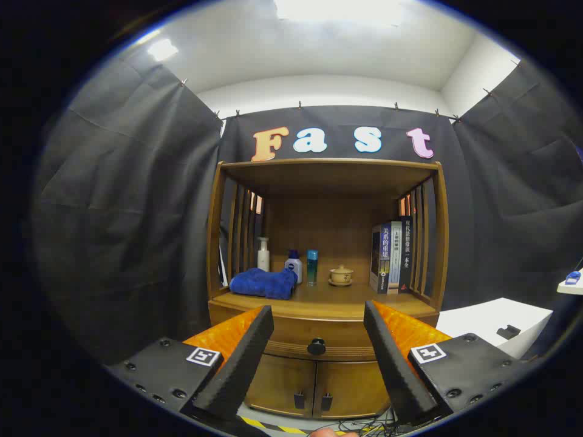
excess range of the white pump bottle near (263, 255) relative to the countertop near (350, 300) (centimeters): 25.5
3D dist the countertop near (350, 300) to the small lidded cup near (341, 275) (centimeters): 18.0
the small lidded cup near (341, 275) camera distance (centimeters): 65.7
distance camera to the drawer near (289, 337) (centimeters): 38.5
